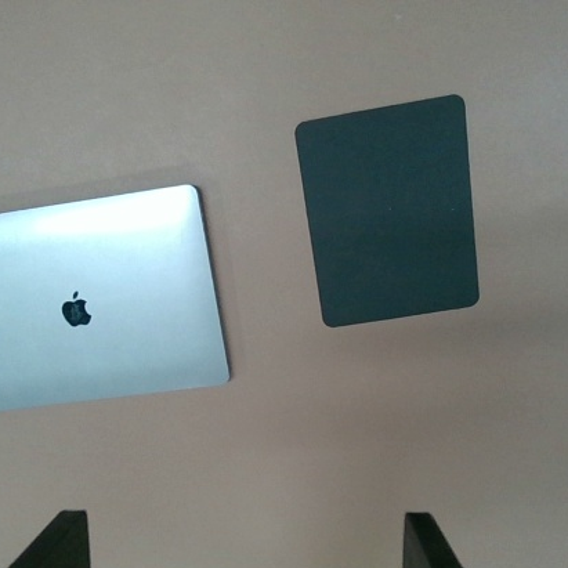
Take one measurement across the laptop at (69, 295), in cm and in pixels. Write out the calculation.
Physical size: about 21.1 cm
Edges: (56, 204), (86, 400)
Size in the image = sqrt((86 - 56)^2 + (400 - 204)^2) = 198 px
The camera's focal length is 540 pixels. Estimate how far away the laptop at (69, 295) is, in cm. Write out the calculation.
Distance = focal length * physical size / size in the image = 540 * 21.1 / 198 = 57.5 cm
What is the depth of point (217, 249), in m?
0.553
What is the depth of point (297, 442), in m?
0.610
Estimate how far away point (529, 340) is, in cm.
56.8
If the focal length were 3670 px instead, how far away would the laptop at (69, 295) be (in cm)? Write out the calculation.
Distance = focal length * physical size / size in the image = 3670 * 21.1 / 198 = 391.1 cm
